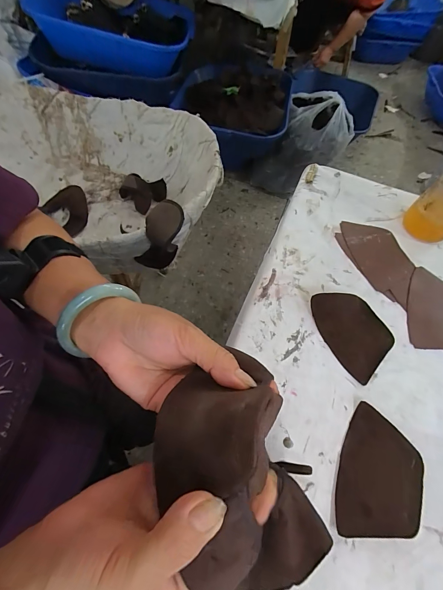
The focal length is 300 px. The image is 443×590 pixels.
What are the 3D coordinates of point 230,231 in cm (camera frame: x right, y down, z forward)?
(4.1, -28.1, 128.8)

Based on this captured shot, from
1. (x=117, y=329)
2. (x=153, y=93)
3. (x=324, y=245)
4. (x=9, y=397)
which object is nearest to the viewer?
(x=117, y=329)

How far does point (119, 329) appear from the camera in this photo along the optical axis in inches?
8.79

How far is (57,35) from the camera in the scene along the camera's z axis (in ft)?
3.469

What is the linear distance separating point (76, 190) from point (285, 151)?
33.69 inches

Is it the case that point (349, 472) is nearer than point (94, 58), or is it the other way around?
point (349, 472)

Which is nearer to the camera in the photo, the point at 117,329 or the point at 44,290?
the point at 117,329

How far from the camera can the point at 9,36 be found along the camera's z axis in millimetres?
1355

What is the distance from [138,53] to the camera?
1091 mm

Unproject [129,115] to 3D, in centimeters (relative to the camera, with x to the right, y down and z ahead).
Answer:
(-25.6, -50.0, 80.7)

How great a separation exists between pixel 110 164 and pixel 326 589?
939 mm

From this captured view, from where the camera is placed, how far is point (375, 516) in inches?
10.32

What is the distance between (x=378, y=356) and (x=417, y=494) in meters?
0.127

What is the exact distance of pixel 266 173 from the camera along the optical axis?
1.354 m

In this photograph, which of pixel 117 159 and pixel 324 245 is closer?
pixel 324 245

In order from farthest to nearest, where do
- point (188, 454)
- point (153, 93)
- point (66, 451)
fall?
1. point (153, 93)
2. point (66, 451)
3. point (188, 454)

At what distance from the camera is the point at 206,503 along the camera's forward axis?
0.473ft

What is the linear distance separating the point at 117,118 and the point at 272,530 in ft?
3.084

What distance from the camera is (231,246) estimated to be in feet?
4.160

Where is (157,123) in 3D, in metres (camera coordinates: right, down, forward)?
(-0.178, -0.476, 0.805)

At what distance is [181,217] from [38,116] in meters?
0.607

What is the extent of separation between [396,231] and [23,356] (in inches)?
19.25

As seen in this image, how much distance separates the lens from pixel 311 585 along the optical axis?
9.70 inches
